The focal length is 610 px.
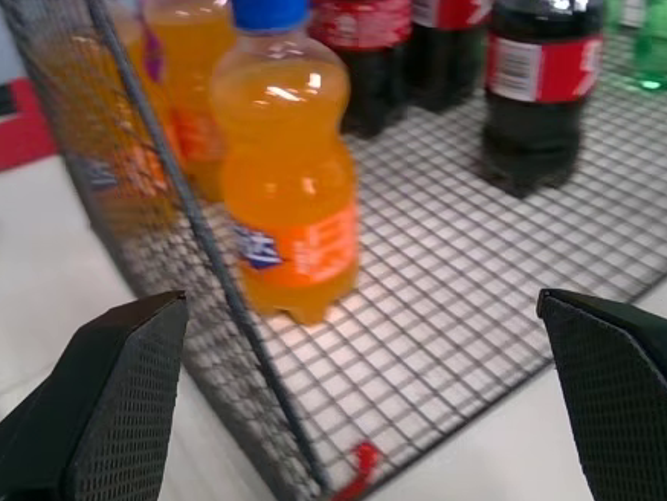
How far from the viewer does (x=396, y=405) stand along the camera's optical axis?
0.262 metres

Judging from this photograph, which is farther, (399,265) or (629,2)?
(629,2)

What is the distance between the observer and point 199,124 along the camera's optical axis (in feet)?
1.103

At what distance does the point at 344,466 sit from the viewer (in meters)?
0.240

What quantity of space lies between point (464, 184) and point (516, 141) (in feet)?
0.166

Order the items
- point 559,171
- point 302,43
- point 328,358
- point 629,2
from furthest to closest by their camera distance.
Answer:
point 629,2, point 559,171, point 328,358, point 302,43

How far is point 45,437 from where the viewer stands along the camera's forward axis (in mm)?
60

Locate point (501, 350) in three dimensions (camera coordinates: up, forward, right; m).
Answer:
(-0.046, 0.280, 0.077)

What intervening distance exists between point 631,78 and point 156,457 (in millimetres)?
488

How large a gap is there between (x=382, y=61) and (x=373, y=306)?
0.164m

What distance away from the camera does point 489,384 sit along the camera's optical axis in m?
0.266

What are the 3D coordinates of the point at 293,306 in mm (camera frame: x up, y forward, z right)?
(-27, 286, -19)

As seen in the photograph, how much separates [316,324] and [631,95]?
31.0 cm

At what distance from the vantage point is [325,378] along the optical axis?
276mm

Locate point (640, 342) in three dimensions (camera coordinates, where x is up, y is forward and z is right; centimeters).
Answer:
(-1.2, 7.7, 3.9)

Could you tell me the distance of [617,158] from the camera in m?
0.390

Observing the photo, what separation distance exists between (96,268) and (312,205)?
0.526 ft

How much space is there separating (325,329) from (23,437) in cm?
24.0

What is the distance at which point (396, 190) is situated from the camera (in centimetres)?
37.9

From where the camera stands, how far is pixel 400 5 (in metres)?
0.366

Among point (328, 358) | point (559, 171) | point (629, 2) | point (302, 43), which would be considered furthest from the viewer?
point (629, 2)

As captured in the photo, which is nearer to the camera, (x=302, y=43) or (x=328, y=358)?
(x=302, y=43)

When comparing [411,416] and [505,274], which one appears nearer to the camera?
[411,416]
